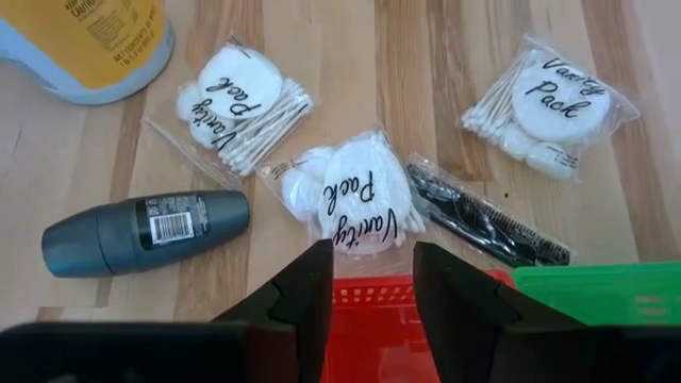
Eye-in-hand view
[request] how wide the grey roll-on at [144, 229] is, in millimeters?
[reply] approximately 44 millimeters
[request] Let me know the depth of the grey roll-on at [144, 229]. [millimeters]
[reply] approximately 201 millimeters
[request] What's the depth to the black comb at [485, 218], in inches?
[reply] approximately 9 inches
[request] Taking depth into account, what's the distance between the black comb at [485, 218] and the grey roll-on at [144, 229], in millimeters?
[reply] approximately 219 millimeters
